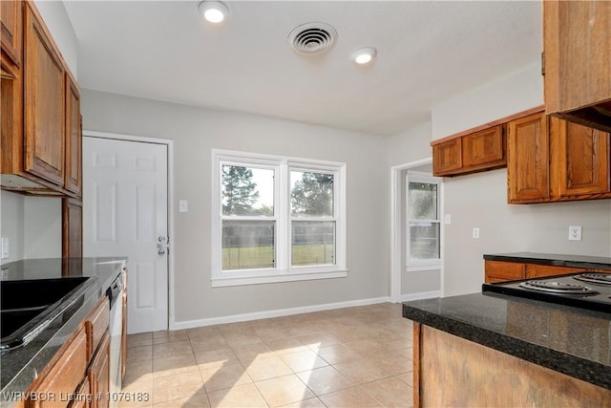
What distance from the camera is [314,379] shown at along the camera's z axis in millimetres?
2490

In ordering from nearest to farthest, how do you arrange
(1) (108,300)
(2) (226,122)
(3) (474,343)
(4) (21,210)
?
(3) (474,343) < (1) (108,300) < (4) (21,210) < (2) (226,122)

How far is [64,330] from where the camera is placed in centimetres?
92

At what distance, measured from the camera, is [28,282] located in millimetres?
1633

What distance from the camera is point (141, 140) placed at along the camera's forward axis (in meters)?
3.56

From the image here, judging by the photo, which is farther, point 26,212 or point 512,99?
point 512,99

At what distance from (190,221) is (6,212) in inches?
69.3

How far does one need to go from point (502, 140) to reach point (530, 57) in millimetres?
711

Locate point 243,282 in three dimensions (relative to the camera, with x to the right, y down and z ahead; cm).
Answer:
(-74, 94, 400)

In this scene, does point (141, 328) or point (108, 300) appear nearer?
point (108, 300)

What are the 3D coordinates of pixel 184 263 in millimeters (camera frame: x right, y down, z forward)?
(-1347, 660, 3705)

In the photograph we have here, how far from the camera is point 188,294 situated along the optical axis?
3.71 metres

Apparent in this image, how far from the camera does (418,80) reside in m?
3.15

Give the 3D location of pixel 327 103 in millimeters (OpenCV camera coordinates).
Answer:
(252, -1124, 3725)

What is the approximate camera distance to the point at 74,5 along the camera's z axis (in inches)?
82.0

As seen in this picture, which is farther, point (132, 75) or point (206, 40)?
point (132, 75)

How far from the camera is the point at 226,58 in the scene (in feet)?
8.95

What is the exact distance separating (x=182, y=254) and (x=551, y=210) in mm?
3601

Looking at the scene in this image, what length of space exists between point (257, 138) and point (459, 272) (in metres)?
2.81

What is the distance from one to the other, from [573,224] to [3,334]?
353cm

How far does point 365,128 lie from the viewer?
4680 mm

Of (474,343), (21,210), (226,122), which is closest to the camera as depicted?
(474,343)

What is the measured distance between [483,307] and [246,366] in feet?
7.57
